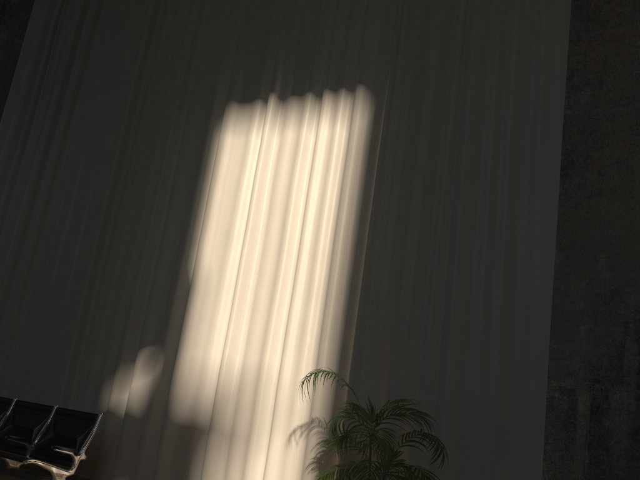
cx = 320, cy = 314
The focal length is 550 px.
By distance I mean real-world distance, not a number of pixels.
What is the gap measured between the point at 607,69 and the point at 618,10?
57cm

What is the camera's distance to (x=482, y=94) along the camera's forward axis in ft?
16.5

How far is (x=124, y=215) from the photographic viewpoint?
259 inches

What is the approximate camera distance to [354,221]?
5306mm

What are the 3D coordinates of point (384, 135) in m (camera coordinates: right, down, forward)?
(0.62, -1.72, 5.29)

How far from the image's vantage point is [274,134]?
19.6 ft

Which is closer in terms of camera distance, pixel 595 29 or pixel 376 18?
pixel 595 29

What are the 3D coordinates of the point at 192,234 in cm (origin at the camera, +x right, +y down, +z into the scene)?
(-141, -88, 610)

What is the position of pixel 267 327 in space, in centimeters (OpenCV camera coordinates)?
(-51, 13, 539)

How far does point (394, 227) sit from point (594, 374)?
82.7 inches

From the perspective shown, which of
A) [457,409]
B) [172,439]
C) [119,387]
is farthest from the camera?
[119,387]

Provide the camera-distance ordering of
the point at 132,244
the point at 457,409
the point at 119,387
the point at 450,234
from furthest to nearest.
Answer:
the point at 132,244, the point at 119,387, the point at 450,234, the point at 457,409

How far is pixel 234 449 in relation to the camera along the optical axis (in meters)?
5.24

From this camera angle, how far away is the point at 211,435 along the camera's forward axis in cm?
530

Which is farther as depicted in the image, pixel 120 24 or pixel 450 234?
pixel 120 24

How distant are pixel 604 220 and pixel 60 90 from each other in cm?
714

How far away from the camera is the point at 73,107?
7.49 meters

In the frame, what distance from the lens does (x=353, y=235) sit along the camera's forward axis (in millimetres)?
5277

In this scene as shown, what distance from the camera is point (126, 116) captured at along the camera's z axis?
693 centimetres

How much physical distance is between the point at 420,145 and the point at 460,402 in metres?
2.41

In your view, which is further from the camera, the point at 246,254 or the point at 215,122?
the point at 215,122

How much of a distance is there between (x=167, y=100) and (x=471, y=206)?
4.09 meters

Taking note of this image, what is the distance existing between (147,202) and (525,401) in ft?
15.4
